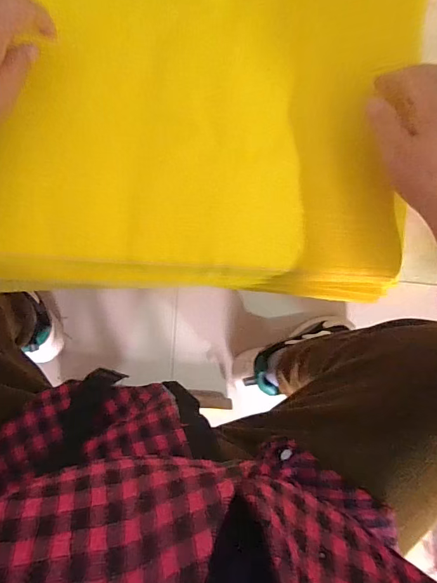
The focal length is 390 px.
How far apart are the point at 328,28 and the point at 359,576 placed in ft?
1.28

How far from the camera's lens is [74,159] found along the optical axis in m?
0.30

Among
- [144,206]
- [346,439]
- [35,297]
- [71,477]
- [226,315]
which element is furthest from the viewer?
[226,315]

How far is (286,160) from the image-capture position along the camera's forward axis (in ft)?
1.08

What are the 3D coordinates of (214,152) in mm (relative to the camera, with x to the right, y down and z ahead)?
(-5, -115, 316)

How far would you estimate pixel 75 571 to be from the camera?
0.532 ft

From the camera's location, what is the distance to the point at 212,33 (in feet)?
1.02

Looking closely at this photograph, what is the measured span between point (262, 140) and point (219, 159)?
4.0 cm

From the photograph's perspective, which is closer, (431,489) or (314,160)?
(314,160)

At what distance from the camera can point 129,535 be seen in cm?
17.9

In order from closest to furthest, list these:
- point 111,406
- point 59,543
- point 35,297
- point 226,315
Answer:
point 59,543
point 111,406
point 35,297
point 226,315

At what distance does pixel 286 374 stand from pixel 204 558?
483 mm

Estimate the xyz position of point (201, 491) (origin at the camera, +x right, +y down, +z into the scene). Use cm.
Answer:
(-1.0, 9.7, 19.4)

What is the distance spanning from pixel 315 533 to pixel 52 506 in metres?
0.14

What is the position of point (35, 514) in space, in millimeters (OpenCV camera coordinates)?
(-89, 106, 183)

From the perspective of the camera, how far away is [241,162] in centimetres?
32.0

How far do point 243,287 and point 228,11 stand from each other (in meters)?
0.23

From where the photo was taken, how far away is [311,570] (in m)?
0.20

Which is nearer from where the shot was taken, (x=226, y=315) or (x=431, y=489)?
(x=431, y=489)

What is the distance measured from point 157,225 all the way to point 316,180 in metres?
0.14

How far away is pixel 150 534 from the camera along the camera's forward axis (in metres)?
0.18

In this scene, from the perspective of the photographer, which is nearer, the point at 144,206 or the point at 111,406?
the point at 144,206

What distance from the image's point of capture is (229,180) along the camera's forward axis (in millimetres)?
319
